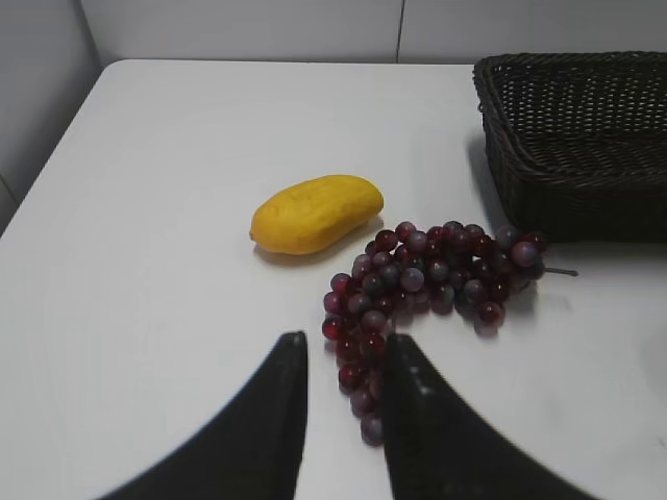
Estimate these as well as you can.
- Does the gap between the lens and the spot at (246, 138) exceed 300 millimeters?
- yep
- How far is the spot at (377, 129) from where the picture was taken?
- around 581 millimeters
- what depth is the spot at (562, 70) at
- around 535 millimeters
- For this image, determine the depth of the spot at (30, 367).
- around 358 millimeters
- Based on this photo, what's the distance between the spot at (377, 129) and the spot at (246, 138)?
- around 147 millimeters
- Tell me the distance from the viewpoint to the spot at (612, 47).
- around 712 millimeters
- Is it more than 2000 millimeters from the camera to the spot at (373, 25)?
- nope
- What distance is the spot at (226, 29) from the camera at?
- around 654 millimeters
